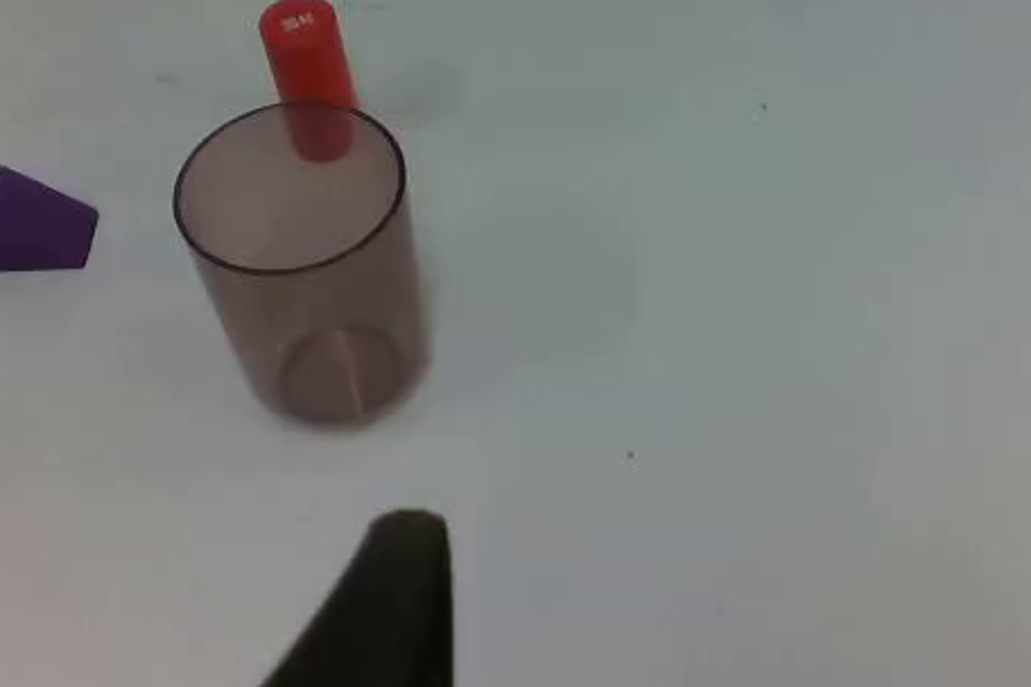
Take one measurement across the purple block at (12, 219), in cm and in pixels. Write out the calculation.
True span ≈ 3.7 cm
Endpoints: (11, 170), (15, 269)
Span in pixels = √((15 − 11)² + (269 − 170)²) = 99 px
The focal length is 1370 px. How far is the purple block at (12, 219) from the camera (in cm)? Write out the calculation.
Depth = focal length × true span ÷ span in pixels = 1370 × 3.7 ÷ 99 = 51.2 cm
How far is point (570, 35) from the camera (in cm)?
58.7
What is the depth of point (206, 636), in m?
0.42
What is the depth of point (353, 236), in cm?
44.5
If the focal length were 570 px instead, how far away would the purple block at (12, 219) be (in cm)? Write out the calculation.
Depth = focal length × true span ÷ span in pixels = 570 × 3.7 ÷ 99 = 21.3 cm
